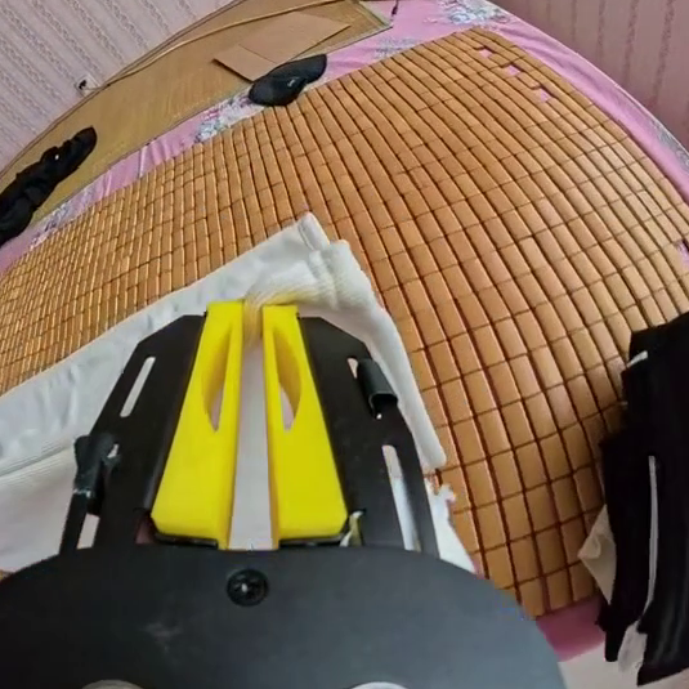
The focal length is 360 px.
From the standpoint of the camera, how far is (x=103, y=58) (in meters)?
0.97

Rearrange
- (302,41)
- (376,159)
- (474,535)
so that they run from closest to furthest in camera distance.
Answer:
1. (474,535)
2. (376,159)
3. (302,41)

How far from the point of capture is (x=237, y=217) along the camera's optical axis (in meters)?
0.49

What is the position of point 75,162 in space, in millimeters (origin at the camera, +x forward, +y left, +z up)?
(767, 774, 535)

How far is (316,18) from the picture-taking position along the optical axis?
2.222ft

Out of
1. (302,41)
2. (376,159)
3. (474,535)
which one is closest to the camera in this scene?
(474,535)

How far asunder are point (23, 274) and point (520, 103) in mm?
1096

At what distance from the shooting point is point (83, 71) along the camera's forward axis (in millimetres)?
972

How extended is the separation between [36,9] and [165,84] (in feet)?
2.83

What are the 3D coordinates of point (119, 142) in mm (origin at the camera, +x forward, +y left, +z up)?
(733, 584, 544)

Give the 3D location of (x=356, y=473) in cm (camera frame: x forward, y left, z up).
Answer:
(7.2, -0.3, -2.6)

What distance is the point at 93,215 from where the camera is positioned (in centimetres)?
62.6

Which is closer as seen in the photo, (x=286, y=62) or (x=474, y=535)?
(x=474, y=535)

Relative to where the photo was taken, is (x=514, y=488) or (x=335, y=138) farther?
(x=335, y=138)

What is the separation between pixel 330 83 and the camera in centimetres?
55.4

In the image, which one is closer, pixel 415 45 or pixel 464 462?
pixel 464 462

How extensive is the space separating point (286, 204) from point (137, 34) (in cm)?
136.5

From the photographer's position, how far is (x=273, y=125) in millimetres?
549

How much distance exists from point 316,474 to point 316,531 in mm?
12

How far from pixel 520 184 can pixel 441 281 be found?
164 mm

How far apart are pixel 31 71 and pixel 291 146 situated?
60.50 inches

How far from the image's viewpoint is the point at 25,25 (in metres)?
0.67

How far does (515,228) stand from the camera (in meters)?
0.37
